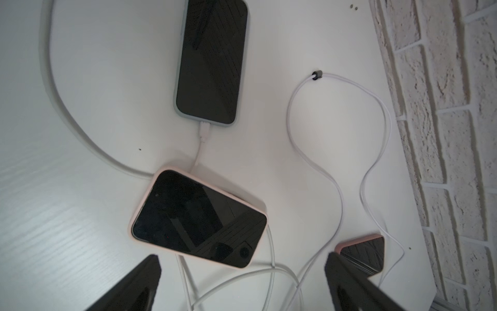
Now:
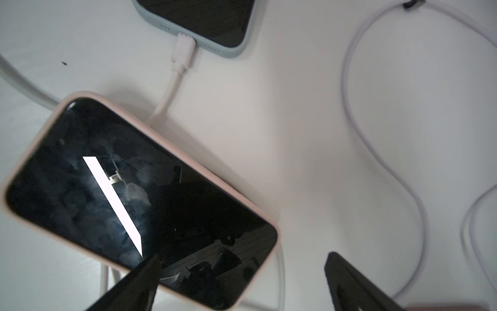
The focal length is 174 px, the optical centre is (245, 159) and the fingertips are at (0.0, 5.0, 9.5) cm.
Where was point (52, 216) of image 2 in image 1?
[154, 236]
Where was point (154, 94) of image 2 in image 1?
[191, 155]
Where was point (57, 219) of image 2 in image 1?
[157, 237]
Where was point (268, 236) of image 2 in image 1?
[262, 221]
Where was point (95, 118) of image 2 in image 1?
[171, 178]
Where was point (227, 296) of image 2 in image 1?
[244, 260]
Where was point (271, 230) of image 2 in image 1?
[263, 217]
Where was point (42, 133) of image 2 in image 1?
[147, 193]
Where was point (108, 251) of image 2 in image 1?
[184, 248]
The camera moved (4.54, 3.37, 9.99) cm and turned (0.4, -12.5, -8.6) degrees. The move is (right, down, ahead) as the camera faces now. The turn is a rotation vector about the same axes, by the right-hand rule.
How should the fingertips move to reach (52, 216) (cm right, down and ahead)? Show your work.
Same point in image 1: (154, 236)
Lens distortion: small
Without the rotation = (154, 236) rotated by (-0.4, 12.5, 8.6) degrees = (188, 220)
Shift in x = 188 - 52 = 136 px
Pixels from centre = 188 - 245 = -57 px
Depth = (focal length * move right - pixels from centre * move ahead) / shift = (174 * 4.54 - (-57) * 9.99) / 136 = (789.96 - (-569.43)) / 136 = 1359.39 / 136 = 10.0 cm
Right of the camera: about -11.1 cm
Down from the camera: about 3.1 cm
From the fingertips = (right, down, depth) - fingertips = (-11.1, 3.1, 10.0) - (0.0, 5.0, 9.5) = (-11.1, -1.9, 0.5) cm
Would closing now pinch that exact spot? no
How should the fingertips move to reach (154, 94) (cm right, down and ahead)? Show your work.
Same point in image 1: (191, 155)
Lens distortion: small
Without the rotation = (191, 155) rotated by (-0.4, 12.5, 8.6) degrees = (231, 151)
Shift in x = 231 - 154 = 77 px
Pixels from centre = 231 - 245 = -14 px
Depth = (focal length * move right - pixels from centre * move ahead) / shift = (174 * 4.54 - (-14) * 9.99) / 77 = (789.96 - (-139.86)) / 77 = 929.82 / 77 = 12.1 cm
Right of the camera: about -6.3 cm
Down from the camera: about -4.2 cm
From the fingertips = (right, down, depth) - fingertips = (-6.3, -4.2, 12.1) - (0.0, 5.0, 9.5) = (-6.3, -9.2, 2.6) cm
Would closing now pinch that exact spot? no
